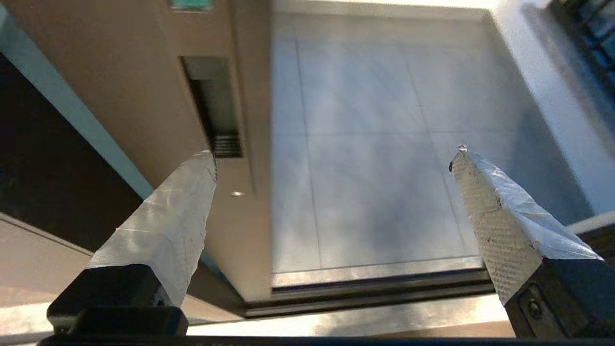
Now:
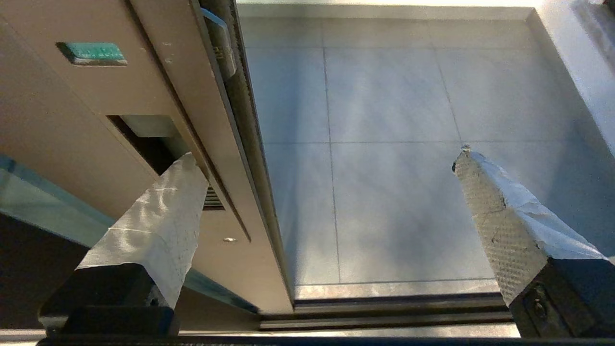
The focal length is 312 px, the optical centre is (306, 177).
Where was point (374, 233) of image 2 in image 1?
[351, 220]
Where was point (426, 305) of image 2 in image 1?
[403, 285]
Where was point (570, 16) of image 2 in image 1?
[519, 18]
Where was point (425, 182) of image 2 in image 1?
[397, 171]
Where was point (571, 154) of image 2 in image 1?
[523, 142]
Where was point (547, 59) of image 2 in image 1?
[501, 57]
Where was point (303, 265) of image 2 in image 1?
[283, 254]
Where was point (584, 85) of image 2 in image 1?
[532, 80]
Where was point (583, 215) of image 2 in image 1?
[534, 196]
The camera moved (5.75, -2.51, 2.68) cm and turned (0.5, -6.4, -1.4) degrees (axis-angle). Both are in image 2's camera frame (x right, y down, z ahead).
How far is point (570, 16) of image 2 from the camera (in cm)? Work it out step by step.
Match in image 1: (519, 18)
Lens distortion: small
Corrected for the turn = (519, 18) rotated by (-0.5, 6.4, 1.4) degrees = (578, 13)
Disparity in x = 578 - 570 = 8 px, too small to triangulate
Depth by eye ≈ 144.4 cm
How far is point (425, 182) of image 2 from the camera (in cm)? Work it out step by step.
Match in image 1: (397, 171)
Lens distortion: small
Corrected for the turn = (397, 171) rotated by (-0.5, 6.4, 1.4) degrees = (436, 176)
Disparity in x = 436 - 425 = 11 px
Pixels from centre = 436 - 306 = 130 px
Depth = (focal length * move right - pixels from centre * move ahead) / disparity = (312 * 5.75 - 130 * 2.68) / 11 = (1794 - 348.4) / 11 = 1445.6 / 11 = 131.4 cm
